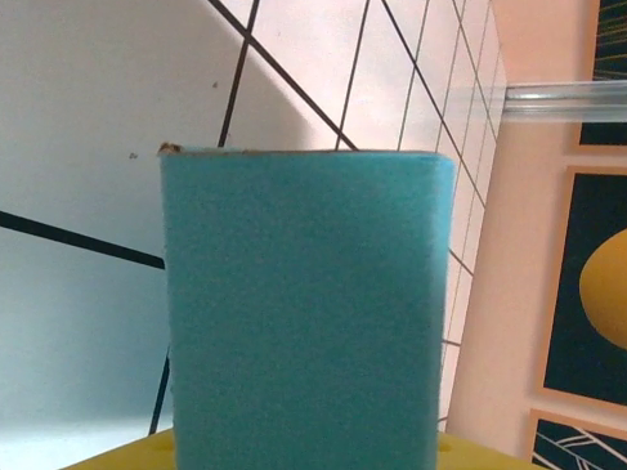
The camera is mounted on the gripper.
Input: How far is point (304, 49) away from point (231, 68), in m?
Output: 0.061m.
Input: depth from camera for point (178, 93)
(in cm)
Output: 18.1cm.
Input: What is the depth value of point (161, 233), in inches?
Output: 7.1in.
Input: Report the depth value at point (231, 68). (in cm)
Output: 20.6cm.
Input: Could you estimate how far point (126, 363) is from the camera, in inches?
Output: 6.8in.
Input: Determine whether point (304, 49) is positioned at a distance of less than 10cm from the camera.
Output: Nope.
